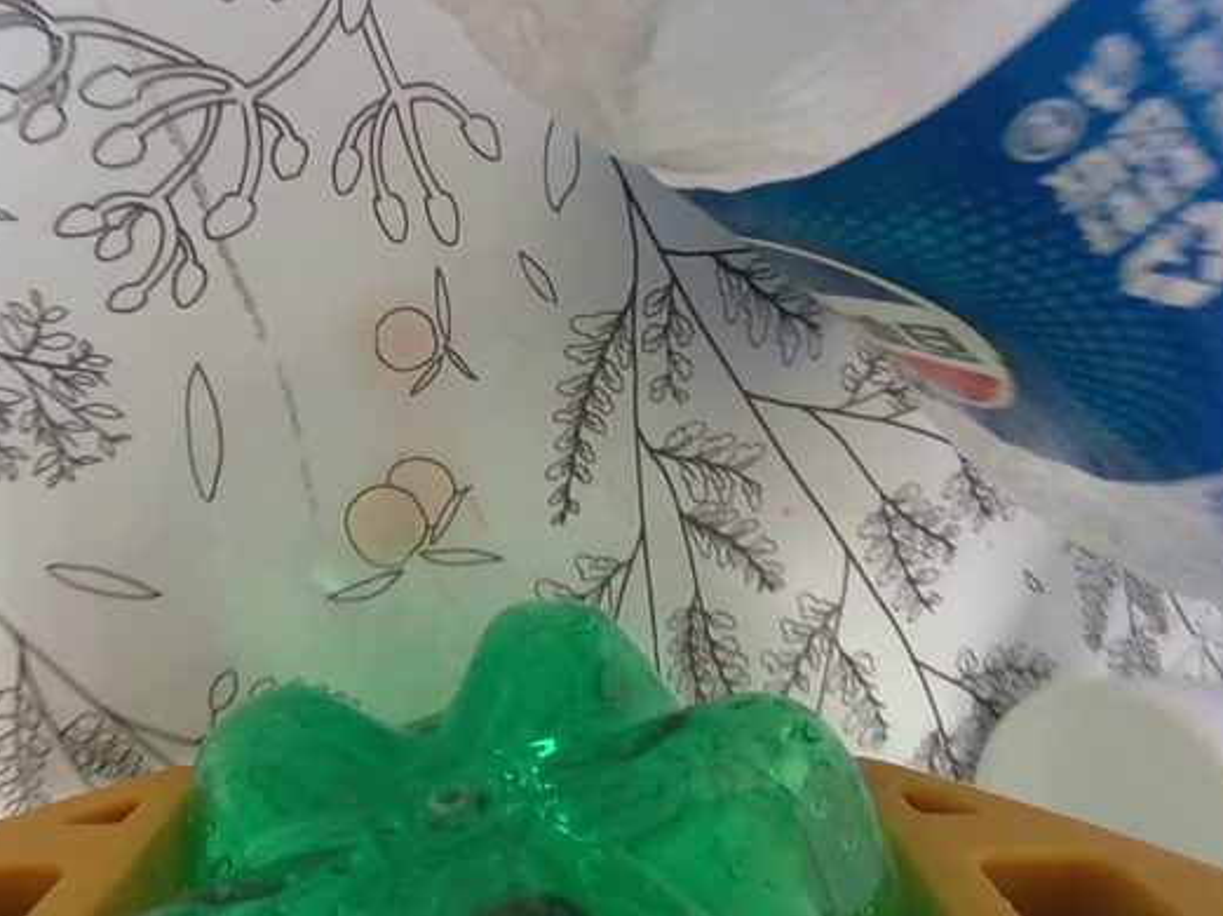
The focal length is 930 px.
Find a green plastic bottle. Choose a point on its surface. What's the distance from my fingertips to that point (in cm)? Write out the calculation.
Where the fingertips would meet: at (515, 809), depth ~ 9.3 cm
Green plastic bottle: at (571, 851), depth ~ 6.6 cm
Forward = object depth - fingertip depth = 6.6 - 9.3 = -2.7 cm
Right of the fingertips ~ 0.3 cm
Down from the fingertips ~ -0.7 cm
Straight-line distance = sqrt(forward**2 + right**2 + down**2) = sqrt((-2.7)**2 + 0.3**2 + (-0.7)**2) = 2.8 cm
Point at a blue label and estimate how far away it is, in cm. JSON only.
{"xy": [1048, 252], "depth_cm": 5.8}
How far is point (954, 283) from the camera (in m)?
0.062
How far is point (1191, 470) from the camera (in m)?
0.070
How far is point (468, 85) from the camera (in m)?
0.094
